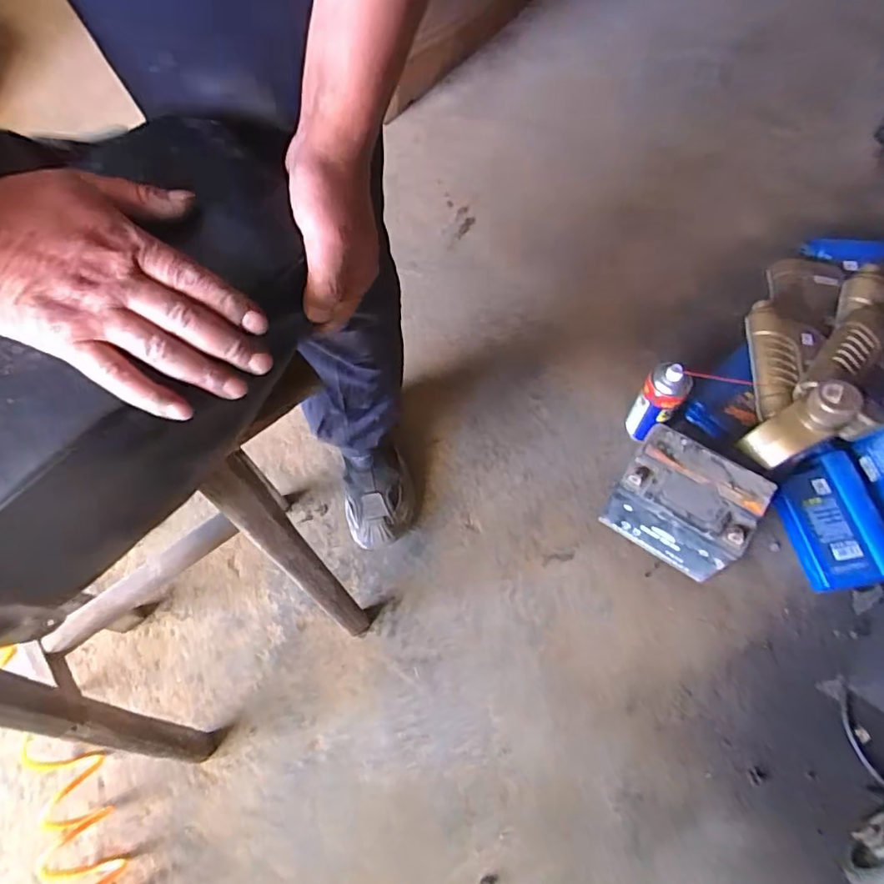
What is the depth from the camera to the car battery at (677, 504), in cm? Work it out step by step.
Opposite edges: (624, 471), (751, 538)
Real span across the view ~ 21.9 cm
Span in the image = sqrt((751 - 624)**2 + (538 - 471)**2) = 144 px
Focal length ~ 550 px
Depth = focal length * real span / span in the image = 550 * 21.9 / 144 = 83.6 cm
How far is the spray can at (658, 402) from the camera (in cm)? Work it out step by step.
Opposite edges: (683, 367), (627, 434)
Real span across the view ~ 14.2 cm
Span in the image = sqrt((683 - 627)**2 + (434 - 367)**2) = 87 px
Depth = focal length * real span / span in the image = 550 * 14.2 / 87 = 89.8 cm
